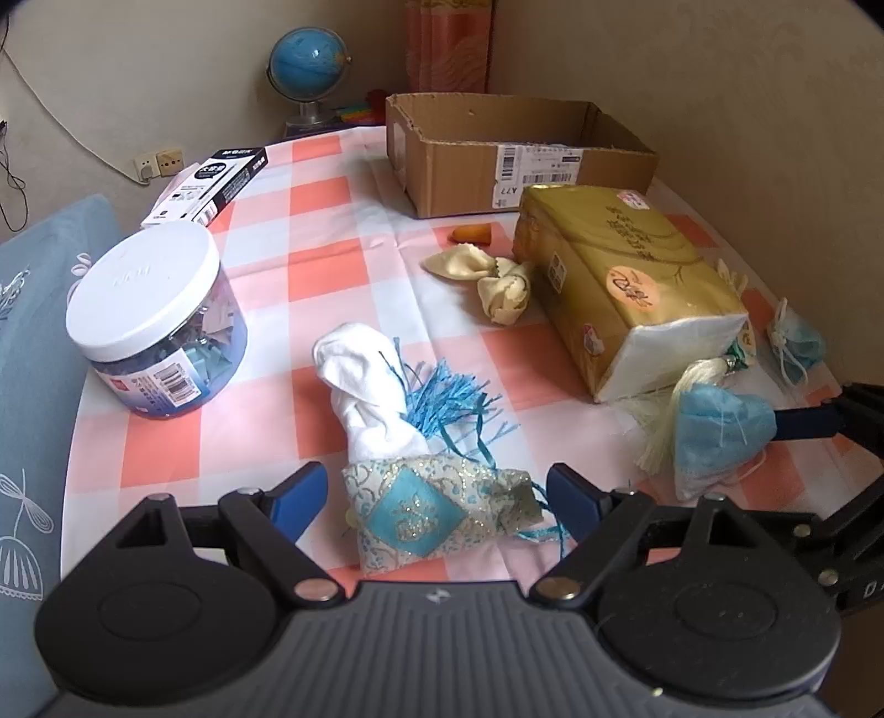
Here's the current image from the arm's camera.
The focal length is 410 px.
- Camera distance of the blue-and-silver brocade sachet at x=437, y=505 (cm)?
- 13.8 centimetres.
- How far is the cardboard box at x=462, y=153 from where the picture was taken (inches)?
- Around 10.4 inches.
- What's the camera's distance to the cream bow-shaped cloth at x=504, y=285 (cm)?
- It's about 23.1 centimetres away.
